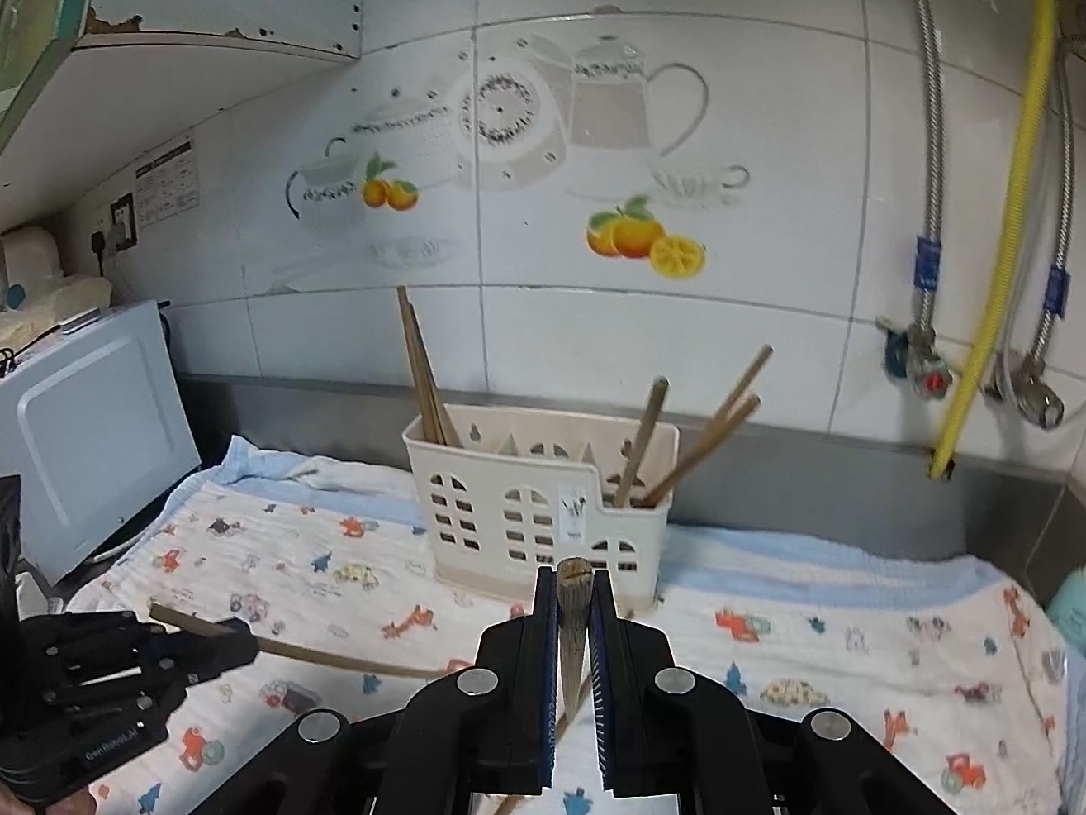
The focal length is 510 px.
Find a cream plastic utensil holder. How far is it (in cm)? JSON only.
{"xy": [514, 504], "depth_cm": 35.7}
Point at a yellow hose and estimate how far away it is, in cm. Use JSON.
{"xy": [955, 429], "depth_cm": 37.0}
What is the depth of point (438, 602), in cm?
40.8
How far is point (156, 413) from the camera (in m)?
0.494
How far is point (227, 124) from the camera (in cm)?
40.7
